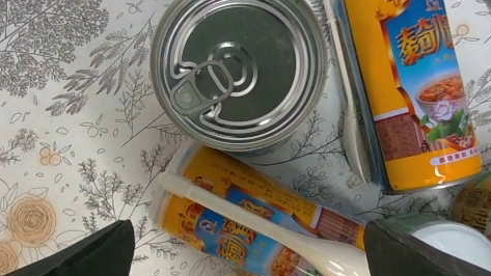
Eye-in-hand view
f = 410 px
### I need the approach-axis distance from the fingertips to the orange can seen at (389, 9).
14.6 cm along the approach axis.

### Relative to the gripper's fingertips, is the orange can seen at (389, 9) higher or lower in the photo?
In the photo, the orange can seen at (389, 9) appears higher than the gripper's fingertips.

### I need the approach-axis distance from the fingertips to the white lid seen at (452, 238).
4.1 cm along the approach axis.

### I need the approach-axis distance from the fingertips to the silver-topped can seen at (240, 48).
9.4 cm along the approach axis.

